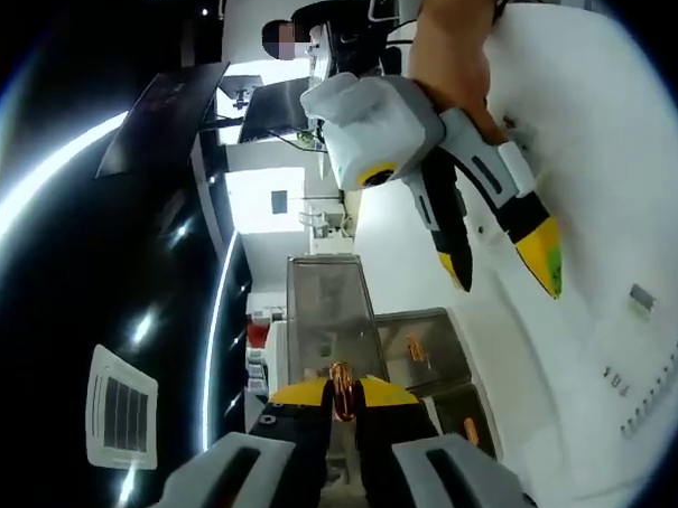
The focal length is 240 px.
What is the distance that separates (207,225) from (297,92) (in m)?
4.210

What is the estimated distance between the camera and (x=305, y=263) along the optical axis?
0.186m

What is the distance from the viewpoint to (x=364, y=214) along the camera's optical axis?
712 millimetres

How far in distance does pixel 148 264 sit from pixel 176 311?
90.3cm

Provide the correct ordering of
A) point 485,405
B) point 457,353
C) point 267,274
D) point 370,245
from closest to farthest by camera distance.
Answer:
point 485,405
point 457,353
point 370,245
point 267,274

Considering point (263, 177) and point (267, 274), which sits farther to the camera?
point (267, 274)

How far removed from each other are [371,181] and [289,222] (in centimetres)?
504.0

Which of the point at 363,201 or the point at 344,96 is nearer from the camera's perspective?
the point at 344,96

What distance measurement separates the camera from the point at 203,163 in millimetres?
3718

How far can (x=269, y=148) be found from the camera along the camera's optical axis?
13.373 ft

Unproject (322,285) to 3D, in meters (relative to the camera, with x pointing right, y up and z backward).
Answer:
(-0.012, -0.024, -0.174)

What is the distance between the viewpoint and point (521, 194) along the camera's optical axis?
0.327ft

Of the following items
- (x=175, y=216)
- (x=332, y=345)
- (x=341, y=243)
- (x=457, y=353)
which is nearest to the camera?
(x=332, y=345)

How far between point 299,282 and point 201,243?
4531 mm

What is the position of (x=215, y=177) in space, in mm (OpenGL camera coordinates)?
(-2482, 1570, -4133)

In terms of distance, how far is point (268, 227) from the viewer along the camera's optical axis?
5143mm

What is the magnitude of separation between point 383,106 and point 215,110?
458.4 centimetres

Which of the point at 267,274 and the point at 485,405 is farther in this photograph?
the point at 267,274

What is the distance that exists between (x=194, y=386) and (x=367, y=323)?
404.2 cm

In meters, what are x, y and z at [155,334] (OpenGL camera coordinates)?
(-2.387, -0.995, -2.237)

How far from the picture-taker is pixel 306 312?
0.525 ft

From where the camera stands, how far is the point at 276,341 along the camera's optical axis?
0.809 ft

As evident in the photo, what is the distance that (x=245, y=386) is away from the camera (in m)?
4.458
